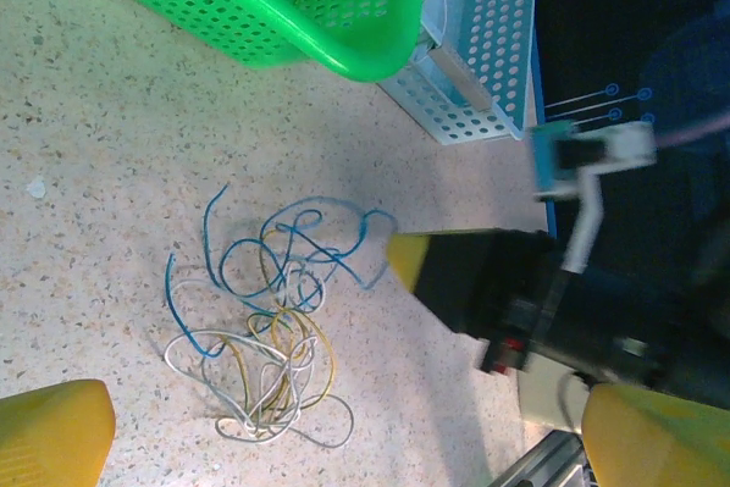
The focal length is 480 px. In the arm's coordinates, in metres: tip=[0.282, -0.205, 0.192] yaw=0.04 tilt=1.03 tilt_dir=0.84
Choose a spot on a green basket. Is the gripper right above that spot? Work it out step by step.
Green basket: pixel (272, 3)
Where the gripper would land: (45, 358)
Gap right in the image ≈ 0.039 m
Gap up in the image ≈ 0.150 m
Image right, in the arm's axes = (cos(yaw), sin(yaw)) = (cos(0.04), sin(0.04)) = (0.999, 0.040)
Image up, in the arm's axes = (-sin(yaw), cos(yaw)) = (-0.040, 0.999)
Move = gap right × image right + gap up × image up = 0.039 × (0.999, 0.040) + 0.150 × (-0.040, 0.999) = (0.033, 0.151) m
Goal = tip + move = (0.282, -0.205) + (0.033, 0.151) = (0.315, -0.054) m
Distance to move = √(0.033² + 0.151²) = 0.155 m
Lined up (within 0.02 m)? 0.155 ≥ 0.02, so no
